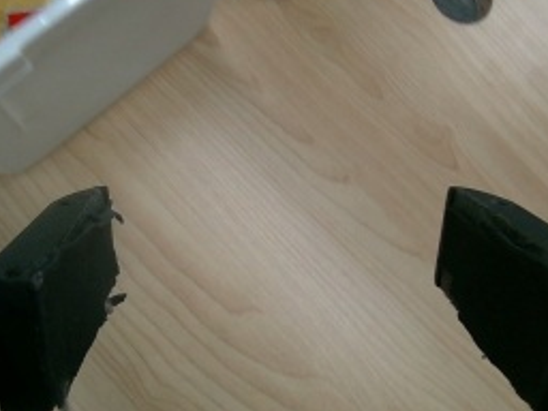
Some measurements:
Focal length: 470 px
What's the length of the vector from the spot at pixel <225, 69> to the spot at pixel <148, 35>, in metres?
~0.07m

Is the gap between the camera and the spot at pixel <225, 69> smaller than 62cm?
yes

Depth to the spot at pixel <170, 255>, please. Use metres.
~0.26m

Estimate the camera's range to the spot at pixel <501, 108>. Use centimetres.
~33cm

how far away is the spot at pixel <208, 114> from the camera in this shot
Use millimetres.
~274mm

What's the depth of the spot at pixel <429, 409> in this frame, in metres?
~0.28m

